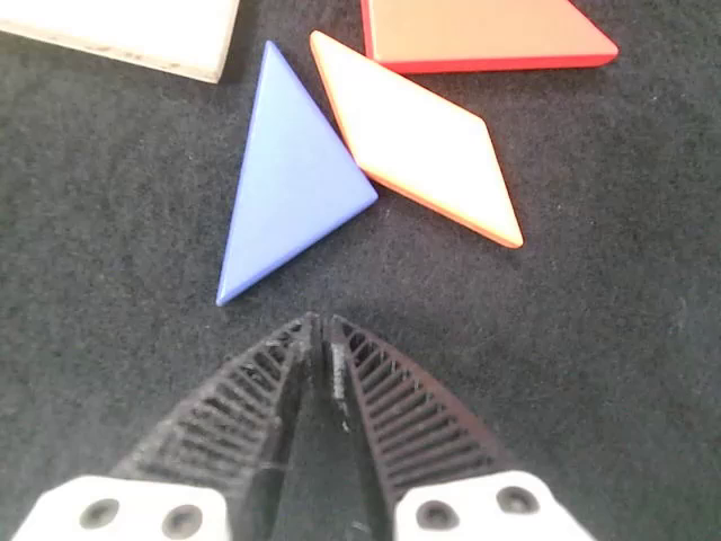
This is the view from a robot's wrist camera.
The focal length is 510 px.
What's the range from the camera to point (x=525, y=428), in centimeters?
13.4 centimeters.

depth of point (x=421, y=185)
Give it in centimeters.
13.3 centimeters.

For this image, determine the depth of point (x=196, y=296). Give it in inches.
It's 5.0 inches away.

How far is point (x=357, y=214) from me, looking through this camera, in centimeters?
It's about 13.7 centimeters away.

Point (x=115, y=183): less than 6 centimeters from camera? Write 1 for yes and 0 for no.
0

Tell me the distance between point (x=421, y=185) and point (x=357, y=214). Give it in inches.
It comes to 0.7 inches.

